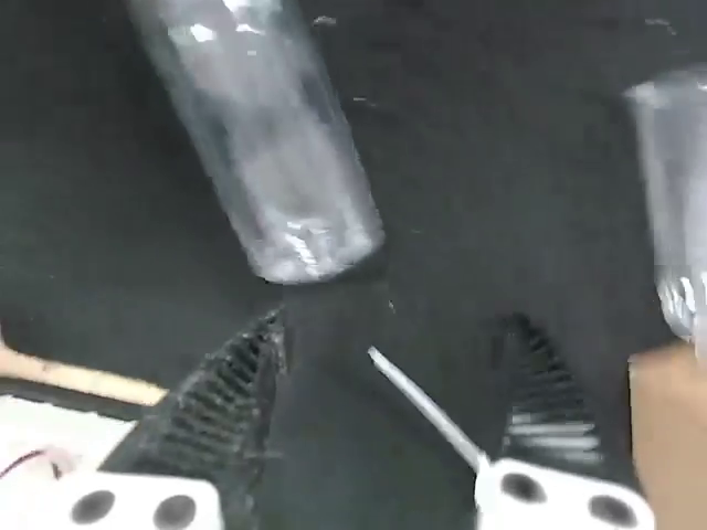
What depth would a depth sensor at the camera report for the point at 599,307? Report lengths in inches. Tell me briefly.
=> The depth is 7.9 inches.
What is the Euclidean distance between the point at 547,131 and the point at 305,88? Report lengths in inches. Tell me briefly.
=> Just about 3.3 inches.
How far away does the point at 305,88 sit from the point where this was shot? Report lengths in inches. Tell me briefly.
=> The camera is 6.4 inches from the point at 305,88.
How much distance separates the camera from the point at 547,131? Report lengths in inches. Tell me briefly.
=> About 6.8 inches.
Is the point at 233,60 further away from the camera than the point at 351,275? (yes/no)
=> no
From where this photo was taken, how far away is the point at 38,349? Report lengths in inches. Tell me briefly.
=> Estimated at 6.9 inches.
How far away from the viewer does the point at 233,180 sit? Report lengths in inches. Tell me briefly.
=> Approximately 6.6 inches.
